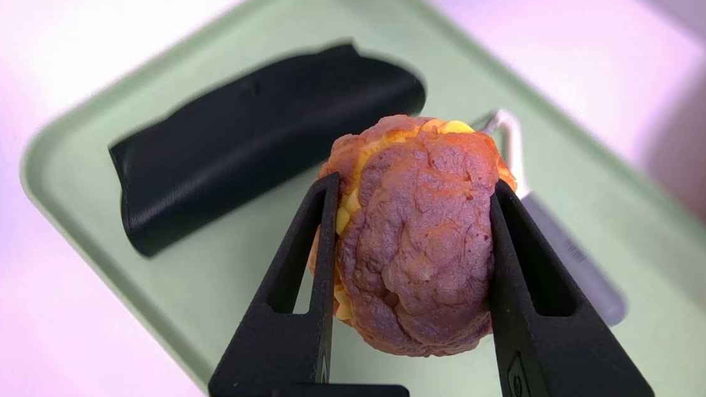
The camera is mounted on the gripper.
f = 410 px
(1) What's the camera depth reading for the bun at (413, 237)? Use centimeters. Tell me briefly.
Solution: Close to 9.3 centimetres.
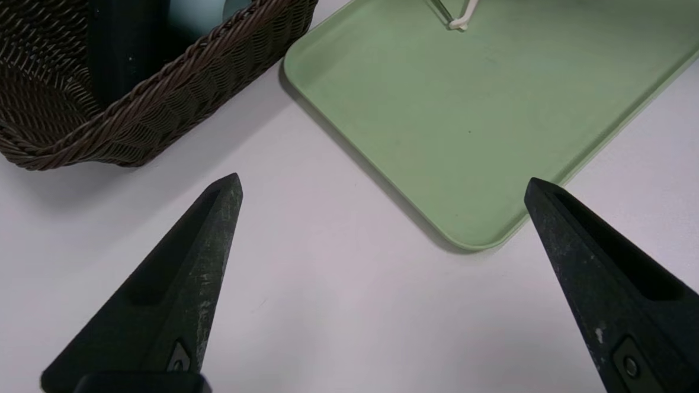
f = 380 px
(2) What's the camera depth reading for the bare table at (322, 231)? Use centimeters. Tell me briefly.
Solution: Close to 32.3 centimetres.
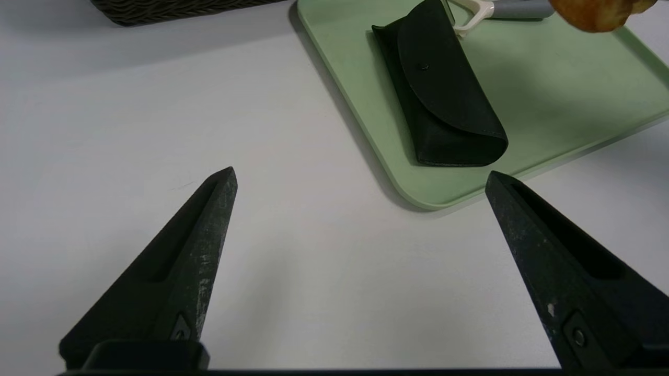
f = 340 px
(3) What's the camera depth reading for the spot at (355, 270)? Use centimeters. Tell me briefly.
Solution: Close to 24.1 centimetres.
